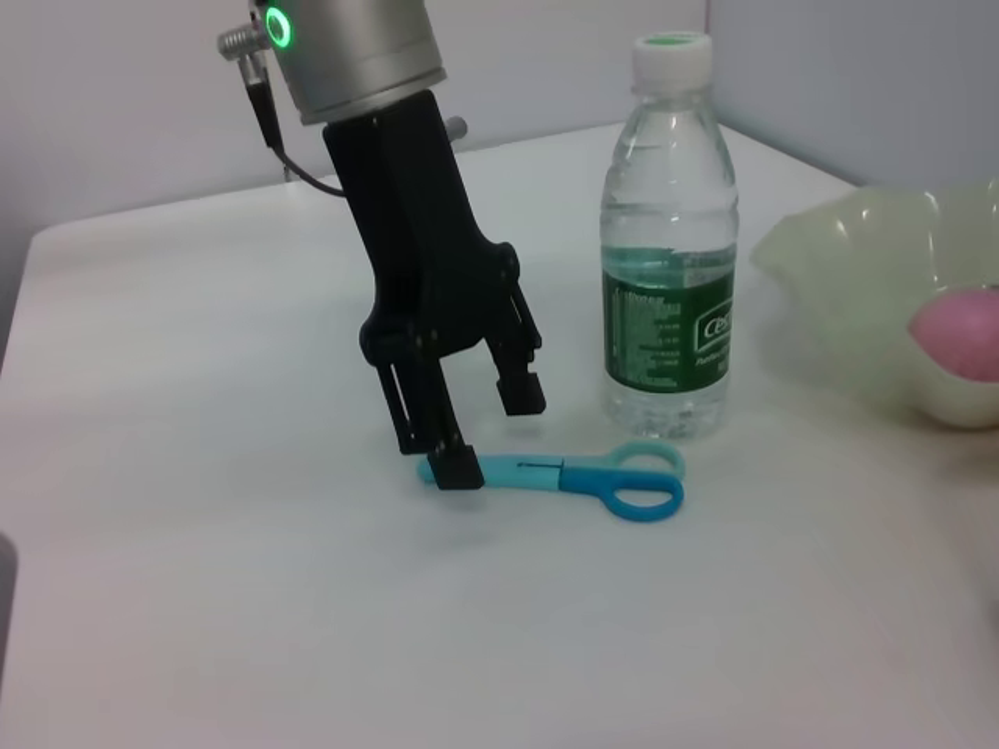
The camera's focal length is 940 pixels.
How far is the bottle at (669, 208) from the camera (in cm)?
42.3
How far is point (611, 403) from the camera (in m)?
0.463
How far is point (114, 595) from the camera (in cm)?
38.7
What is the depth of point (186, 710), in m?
0.333
